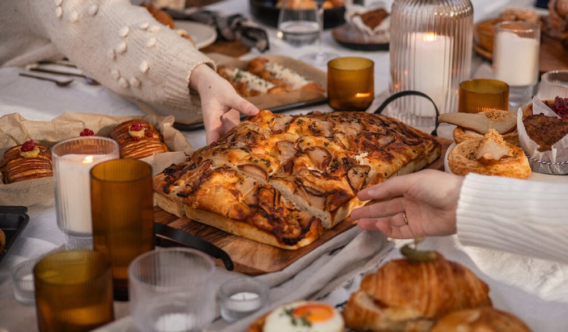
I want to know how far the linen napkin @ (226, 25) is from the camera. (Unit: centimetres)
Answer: 216.8cm
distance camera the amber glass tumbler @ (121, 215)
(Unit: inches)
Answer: 45.1in
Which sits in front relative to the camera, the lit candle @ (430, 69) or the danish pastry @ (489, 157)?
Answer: the danish pastry
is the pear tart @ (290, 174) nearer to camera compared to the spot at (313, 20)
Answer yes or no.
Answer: yes
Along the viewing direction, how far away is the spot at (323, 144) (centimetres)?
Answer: 145.3cm
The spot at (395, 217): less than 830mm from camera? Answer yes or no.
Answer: no
